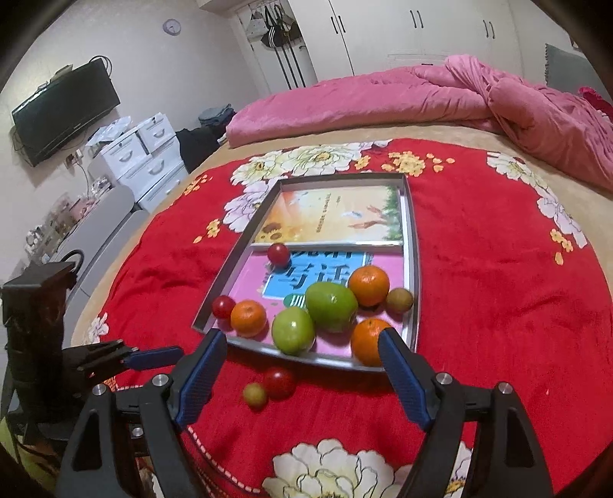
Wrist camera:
Operator: 100 millimetres of clearance, enough for the large green fruit near (330, 303)? Return JSON.
Robot: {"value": true}
Operator: So how far away from us is the red fruit near (279, 381) in this picture? Report lengths in mm. Return JSON.
Robot: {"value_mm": 191}
Operator: What's the distance to the large green fruit near (330, 303) from the camera position? Report lengths in mm. Return JSON.
Robot: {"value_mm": 203}
